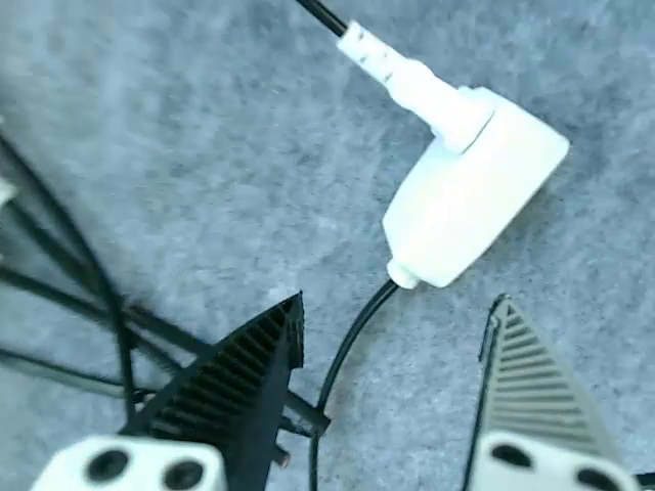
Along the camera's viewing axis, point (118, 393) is 17.7 cm out.
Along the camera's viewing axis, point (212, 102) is 13.2 cm out.
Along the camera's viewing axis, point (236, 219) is 14.7 cm out.
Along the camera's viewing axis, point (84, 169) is 14.1 cm out.
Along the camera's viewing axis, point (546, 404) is 8.5 cm out.
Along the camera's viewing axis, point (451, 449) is 18.7 cm out.
